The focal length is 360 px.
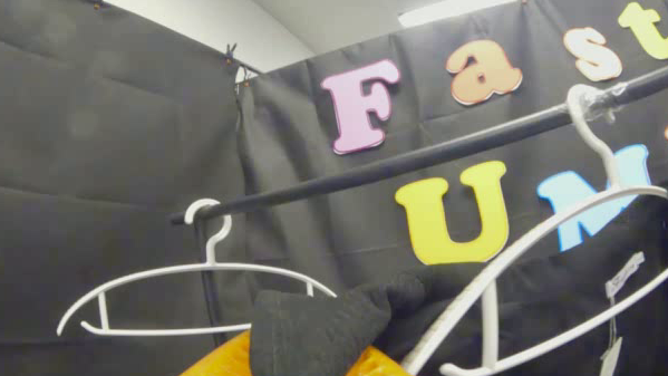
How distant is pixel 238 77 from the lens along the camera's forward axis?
1445 mm

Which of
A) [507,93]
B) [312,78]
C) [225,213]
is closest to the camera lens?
[225,213]

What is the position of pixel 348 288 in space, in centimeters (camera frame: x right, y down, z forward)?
(4.8, 33.4, 100.6)

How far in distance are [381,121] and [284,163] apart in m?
0.371

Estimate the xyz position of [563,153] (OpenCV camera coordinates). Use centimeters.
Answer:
(68.0, -8.4, 89.0)

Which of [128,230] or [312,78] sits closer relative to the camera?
[128,230]

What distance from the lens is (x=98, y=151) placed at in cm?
75.9

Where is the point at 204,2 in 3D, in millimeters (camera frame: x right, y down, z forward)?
(-714, -1174, 1656)

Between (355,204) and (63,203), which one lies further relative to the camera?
(355,204)

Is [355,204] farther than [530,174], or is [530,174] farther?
[355,204]

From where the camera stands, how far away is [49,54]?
26.22 inches

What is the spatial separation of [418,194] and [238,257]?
1.902 ft

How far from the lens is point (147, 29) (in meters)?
1.033

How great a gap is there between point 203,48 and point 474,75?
1.063m

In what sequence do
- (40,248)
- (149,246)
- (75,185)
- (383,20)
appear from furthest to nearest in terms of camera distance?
(383,20)
(149,246)
(75,185)
(40,248)

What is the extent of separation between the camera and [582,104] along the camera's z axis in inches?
9.02

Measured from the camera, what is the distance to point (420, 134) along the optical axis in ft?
3.575

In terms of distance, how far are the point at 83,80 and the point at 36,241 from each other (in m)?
0.523

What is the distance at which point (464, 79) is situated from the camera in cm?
108.4

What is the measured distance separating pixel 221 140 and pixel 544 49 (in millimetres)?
1209

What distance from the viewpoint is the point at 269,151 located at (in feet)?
4.094

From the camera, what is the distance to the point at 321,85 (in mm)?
1263

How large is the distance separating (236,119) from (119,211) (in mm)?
697
